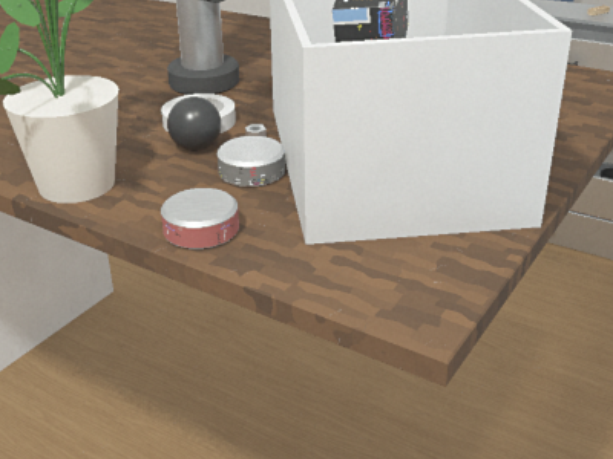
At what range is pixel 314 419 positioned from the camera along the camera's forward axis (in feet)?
6.30

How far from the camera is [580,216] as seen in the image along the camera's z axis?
248.0cm

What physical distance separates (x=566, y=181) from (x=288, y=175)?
1.106 ft

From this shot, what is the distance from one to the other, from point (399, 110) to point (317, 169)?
100 mm

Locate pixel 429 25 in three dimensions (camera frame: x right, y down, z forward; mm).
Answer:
(176, -293, 1136)

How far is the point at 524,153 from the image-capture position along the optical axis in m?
0.83

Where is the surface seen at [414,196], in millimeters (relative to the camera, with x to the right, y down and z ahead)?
(114, -35, 845)

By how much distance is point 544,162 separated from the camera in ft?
2.77

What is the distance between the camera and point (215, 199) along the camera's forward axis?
2.867 feet

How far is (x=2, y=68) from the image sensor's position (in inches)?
35.28

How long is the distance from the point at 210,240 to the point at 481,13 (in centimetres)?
45.1

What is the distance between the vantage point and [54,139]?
883mm

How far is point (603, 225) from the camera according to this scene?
245.5 cm

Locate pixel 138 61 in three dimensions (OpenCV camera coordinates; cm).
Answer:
(-29.9, -29.9, 138.5)

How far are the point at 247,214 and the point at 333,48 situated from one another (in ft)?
0.81

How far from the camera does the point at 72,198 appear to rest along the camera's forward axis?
3.080 feet

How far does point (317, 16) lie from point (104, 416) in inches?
48.42
